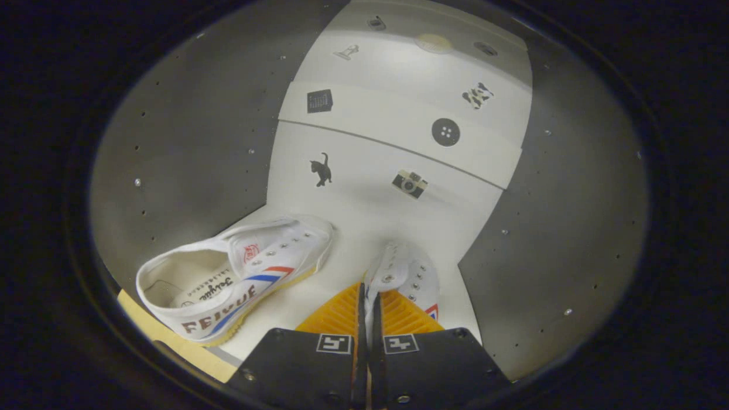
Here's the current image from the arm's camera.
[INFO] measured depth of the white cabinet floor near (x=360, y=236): 289 mm
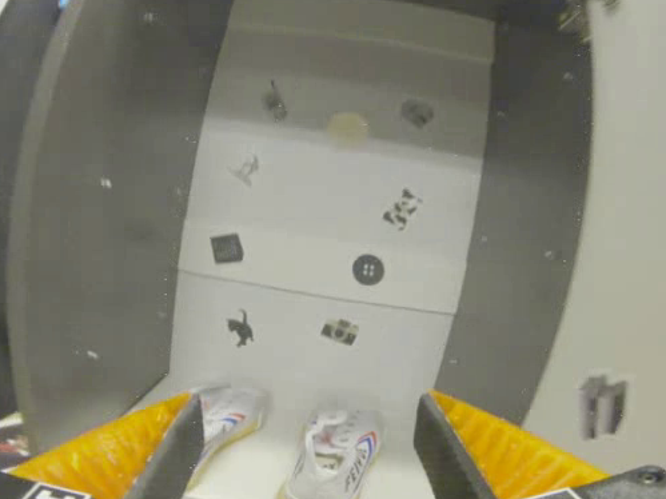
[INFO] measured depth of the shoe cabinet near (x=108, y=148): 314 mm
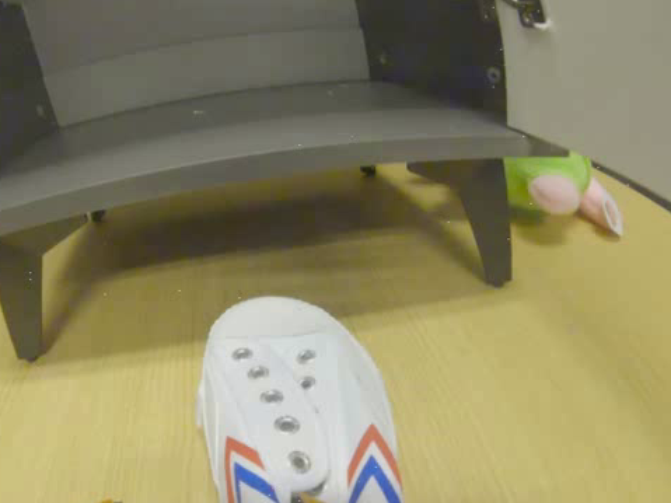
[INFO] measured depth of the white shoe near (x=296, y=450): 147 mm
